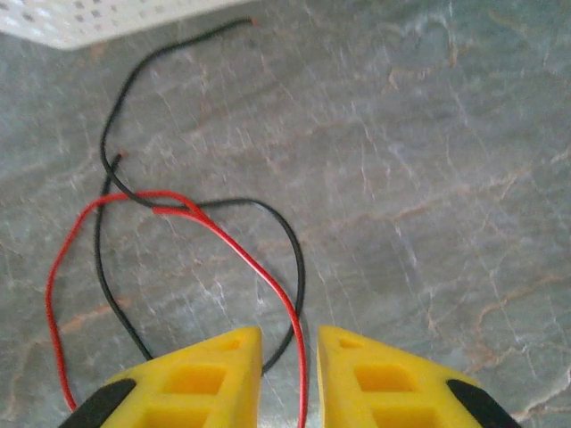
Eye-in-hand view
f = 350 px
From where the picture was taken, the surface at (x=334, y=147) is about 181 mm away.
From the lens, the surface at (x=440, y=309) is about 159 mm away.
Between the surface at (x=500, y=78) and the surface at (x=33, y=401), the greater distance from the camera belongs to the surface at (x=33, y=401).
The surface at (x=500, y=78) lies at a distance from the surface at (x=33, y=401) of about 314 mm.
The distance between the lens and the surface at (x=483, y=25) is 170 mm.
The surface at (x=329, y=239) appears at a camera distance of 176 mm.
